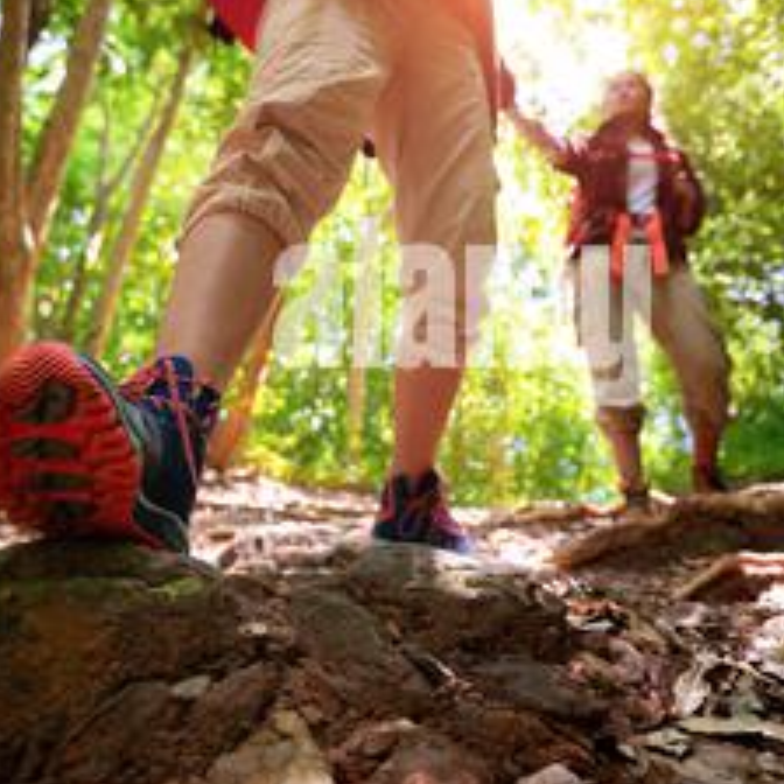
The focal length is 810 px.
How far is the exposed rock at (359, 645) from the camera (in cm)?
124.5
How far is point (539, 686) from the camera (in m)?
1.23
